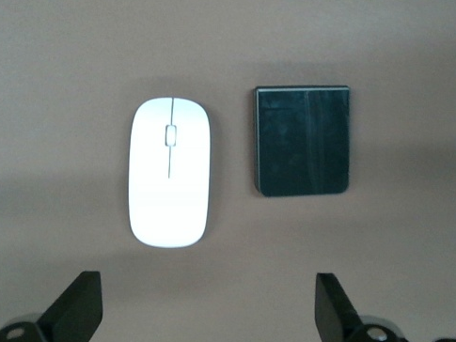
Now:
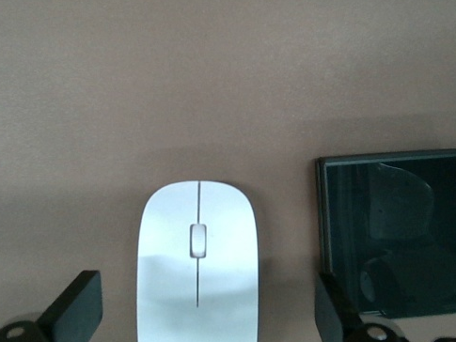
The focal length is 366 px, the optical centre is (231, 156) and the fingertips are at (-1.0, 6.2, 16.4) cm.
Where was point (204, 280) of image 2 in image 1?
[173, 161]
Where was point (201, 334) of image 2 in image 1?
[171, 197]
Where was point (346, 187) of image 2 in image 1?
[271, 106]
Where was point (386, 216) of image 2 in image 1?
[297, 128]
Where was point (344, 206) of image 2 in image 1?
[269, 119]
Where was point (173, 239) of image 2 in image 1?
[154, 134]
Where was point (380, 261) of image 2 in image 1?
[290, 159]
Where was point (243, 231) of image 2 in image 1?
[201, 131]
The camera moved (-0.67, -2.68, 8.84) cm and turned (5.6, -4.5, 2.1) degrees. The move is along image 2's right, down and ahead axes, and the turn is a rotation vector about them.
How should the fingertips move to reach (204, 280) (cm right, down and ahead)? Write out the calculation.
Match in image 1: (173, 161)
Lens distortion: small
Corrected for the turn = (173, 161) rotated by (-5.6, 4.5, -2.1) degrees = (203, 198)
Parallax in y = 198 - 280 = -82 px
Pixels from centre = 198 - 156 = 42 px
Depth = (focal length · move down - pixels from centre · move ahead) / parallax = (366 · (-2.68) - 42 · 8.84) / (-82) = (-980.88 - 371.28) / (-82) = -1352.16 / (-82) = 16.5 cm
Right of the camera = (x - centre x) · depth / focal length = (204 - 231) · 16.5 / 366 = -1.2 cm
Down from the camera = (y - centre y) · depth / focal length = (280 - 156) · 16.5 / 366 = 5.6 cm
From the fingertips = (right, down, depth) - fingertips = (-1.2, 5.6, 16.5) - (-1.0, 6.2, 16.4) = (-0.2, -0.6, 0.1) cm
Would the fingertips close on that exact spot? yes
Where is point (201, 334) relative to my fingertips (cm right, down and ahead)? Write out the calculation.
Match in image 1: (171, 197)
Lens distortion: small
Corrected for the turn = (171, 197) rotated by (-5.6, 4.5, -2.1) degrees = (202, 235)
Parallax in y = 235 - 334 = -99 px
Pixels from centre = 235 - 156 = 79 px
Depth = (focal length · move down - pixels from centre · move ahead) / parallax = (366 · (-2.68) - 79 · 8.84) / (-99) = (-980.88 - 698.36) / (-99) = -1679.24 / (-99) = 17.0 cm
Right of the camera = (x - centre x) · depth / focal length = (201 - 231) · 17.0 / 366 = -1.4 cm
Down from the camera = (y - centre y) · depth / focal length = (334 - 156) · 17.0 / 366 = 8.3 cm
From the fingertips = (right, down, depth) - fingertips = (-1.4, 8.3, 17.0) - (-1.0, 6.2, 16.4) = (-0.4, 2.1, 0.6) cm
Would the fingertips close on that exact spot? no
